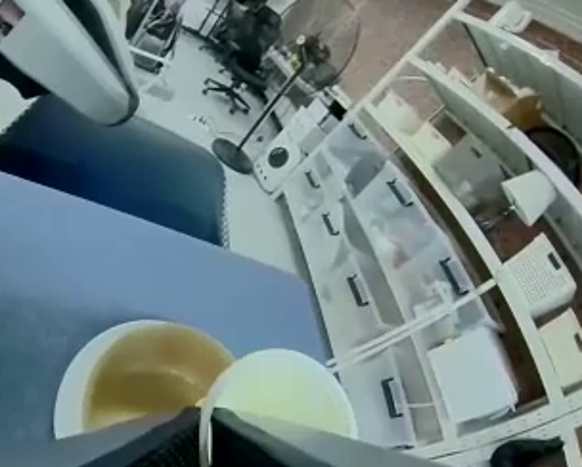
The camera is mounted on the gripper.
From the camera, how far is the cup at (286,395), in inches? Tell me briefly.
Depth: 4.8 inches.
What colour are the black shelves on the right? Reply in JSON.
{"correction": "the shelves are not black", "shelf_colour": "white"}
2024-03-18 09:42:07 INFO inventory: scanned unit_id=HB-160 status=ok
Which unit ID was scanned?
HB-160
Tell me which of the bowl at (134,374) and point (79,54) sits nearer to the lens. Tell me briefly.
Going with point (79,54).
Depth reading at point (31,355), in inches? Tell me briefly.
It's roughly 5.3 inches from the lens.
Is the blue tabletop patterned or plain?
The blue tabletop looks plain, without any bold pattern.
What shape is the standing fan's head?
The fan's head is round.
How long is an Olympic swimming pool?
50 metres
